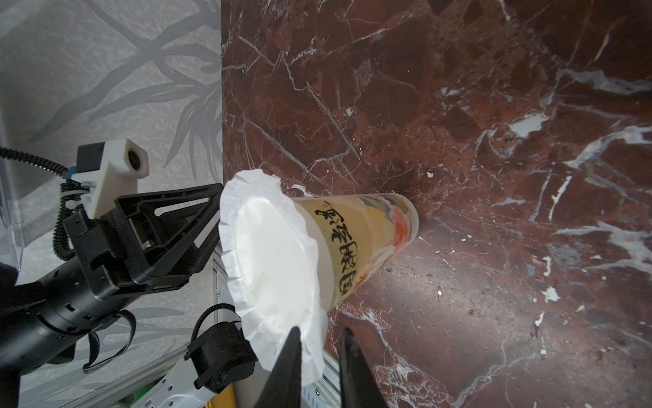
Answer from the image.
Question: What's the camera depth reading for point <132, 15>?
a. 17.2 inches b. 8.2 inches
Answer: a

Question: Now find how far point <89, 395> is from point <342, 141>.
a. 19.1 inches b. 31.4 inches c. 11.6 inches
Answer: b

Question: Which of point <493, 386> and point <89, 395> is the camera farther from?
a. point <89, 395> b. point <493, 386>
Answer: a

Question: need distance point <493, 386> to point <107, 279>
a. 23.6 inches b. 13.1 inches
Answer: b

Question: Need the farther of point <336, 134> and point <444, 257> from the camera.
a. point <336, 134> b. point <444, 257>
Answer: a

